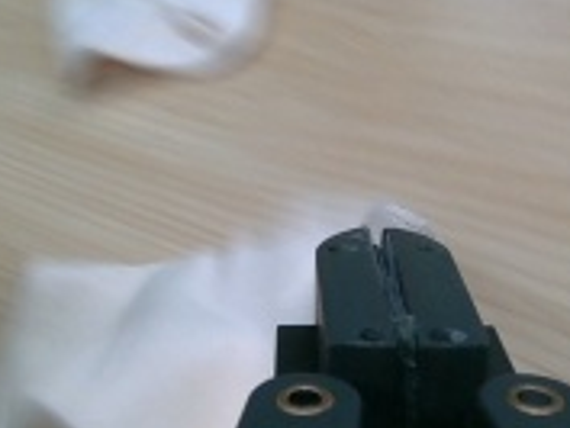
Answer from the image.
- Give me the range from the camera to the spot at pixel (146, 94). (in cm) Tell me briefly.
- Looks like 34.5 centimeters.
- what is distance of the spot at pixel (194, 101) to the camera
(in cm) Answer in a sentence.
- Its depth is about 32.9 centimeters.
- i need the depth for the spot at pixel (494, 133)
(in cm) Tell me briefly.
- Depth: 26.0 centimeters.
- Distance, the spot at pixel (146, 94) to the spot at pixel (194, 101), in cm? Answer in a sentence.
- I get 3.0 centimeters.
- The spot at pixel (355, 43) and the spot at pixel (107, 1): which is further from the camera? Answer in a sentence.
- The spot at pixel (107, 1) is deeper.
